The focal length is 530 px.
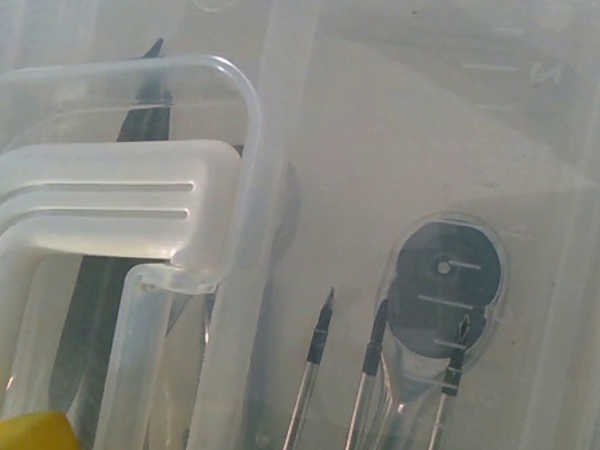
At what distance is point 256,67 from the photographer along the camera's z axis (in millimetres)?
214

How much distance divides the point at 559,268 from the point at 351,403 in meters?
0.09

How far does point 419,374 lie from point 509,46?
0.12 metres

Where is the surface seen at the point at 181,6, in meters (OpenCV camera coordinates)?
(-0.050, -0.093, 0.228)

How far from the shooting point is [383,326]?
18.6 centimetres

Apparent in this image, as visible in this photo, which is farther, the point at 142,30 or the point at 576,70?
the point at 142,30

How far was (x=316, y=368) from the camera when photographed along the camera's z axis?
0.19 meters

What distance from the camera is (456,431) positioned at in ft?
0.57

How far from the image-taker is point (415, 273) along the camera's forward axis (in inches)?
7.24

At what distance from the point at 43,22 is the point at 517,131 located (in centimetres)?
21.5

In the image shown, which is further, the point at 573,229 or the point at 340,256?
the point at 340,256

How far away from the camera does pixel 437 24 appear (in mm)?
193

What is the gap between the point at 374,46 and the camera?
0.20 meters

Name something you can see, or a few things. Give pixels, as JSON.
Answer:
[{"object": "white handle", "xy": [95, 206]}]

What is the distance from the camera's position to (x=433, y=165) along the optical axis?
7.38 inches

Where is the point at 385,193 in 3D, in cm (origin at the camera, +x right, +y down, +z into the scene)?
(3.1, -1.1, 19.1)

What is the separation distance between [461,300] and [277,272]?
0.224ft
